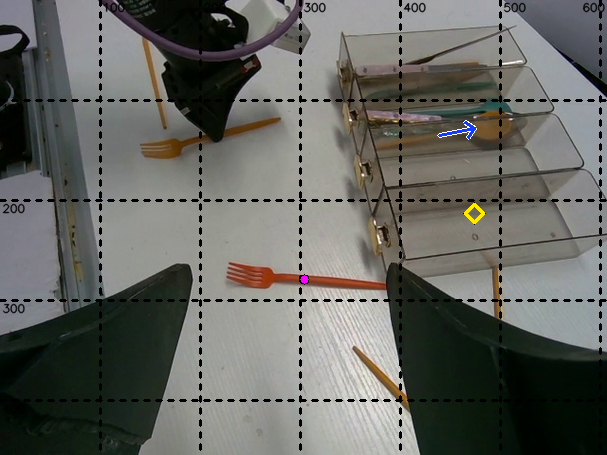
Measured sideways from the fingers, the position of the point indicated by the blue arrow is 0.21 m to the right.
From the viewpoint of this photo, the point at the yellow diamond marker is 0.43 m away.
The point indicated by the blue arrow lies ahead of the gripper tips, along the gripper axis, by 0.30 m.
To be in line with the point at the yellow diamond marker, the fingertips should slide 0.20 m to the right.
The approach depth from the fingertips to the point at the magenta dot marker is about 0.12 m.
